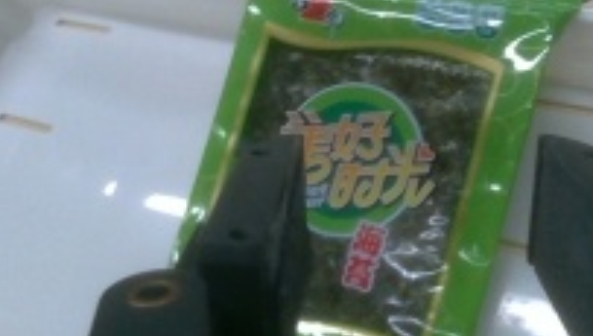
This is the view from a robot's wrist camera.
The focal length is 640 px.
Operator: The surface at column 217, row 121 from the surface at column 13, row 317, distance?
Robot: A string stretched from the surface at column 217, row 121 to the surface at column 13, row 317 would measure 4.5 in.
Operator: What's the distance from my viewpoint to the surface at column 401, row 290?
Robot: The scene depth at the surface at column 401, row 290 is 7.7 in.
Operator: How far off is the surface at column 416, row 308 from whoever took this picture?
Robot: Measured from the camera, the surface at column 416, row 308 is 7.6 in away.
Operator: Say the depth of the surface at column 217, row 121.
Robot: From where the picture was taken, the surface at column 217, row 121 is about 9.2 in away.
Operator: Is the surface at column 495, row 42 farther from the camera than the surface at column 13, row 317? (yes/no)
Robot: no
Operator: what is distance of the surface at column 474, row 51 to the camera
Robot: The camera sees the surface at column 474, row 51 at a depth of 7.9 in.
